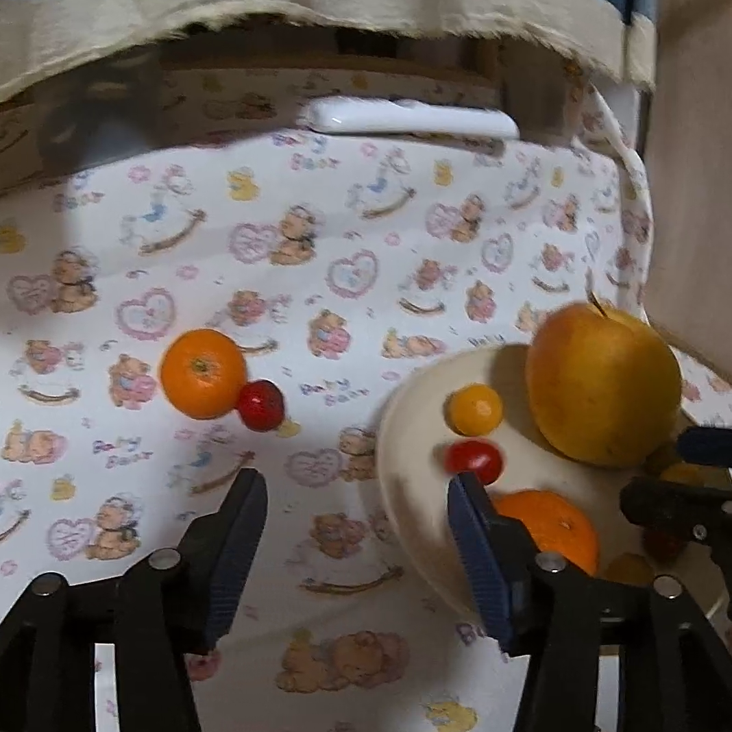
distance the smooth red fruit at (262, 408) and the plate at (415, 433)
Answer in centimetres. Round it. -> 8
